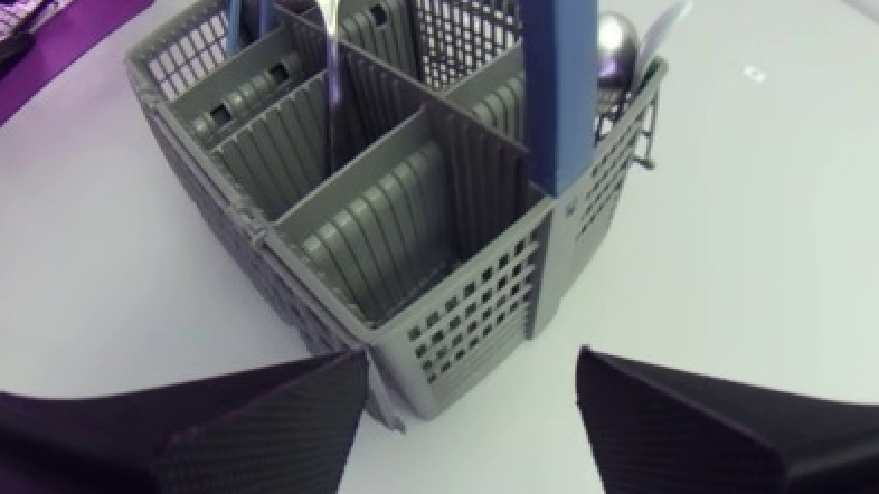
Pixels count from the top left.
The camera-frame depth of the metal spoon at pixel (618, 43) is 0.194 m.
